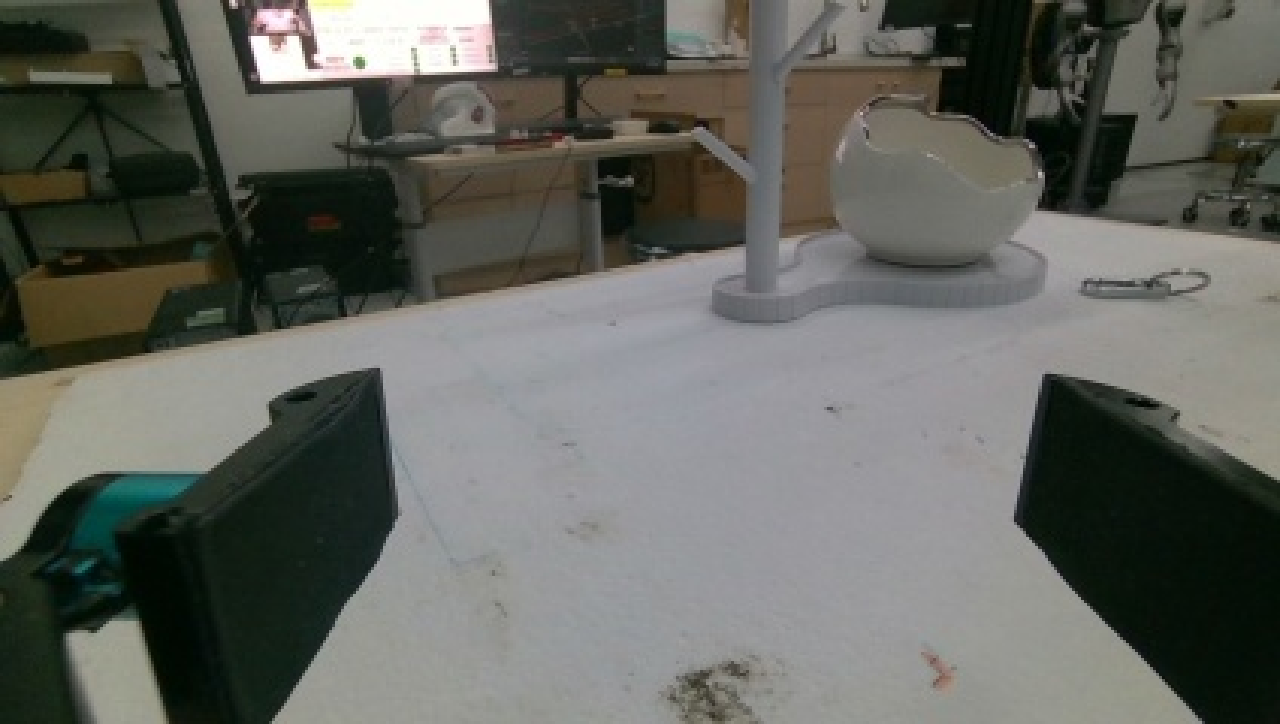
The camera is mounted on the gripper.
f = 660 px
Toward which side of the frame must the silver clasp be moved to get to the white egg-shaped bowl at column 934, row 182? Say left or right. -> left
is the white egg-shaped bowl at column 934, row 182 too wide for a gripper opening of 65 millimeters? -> Yes.
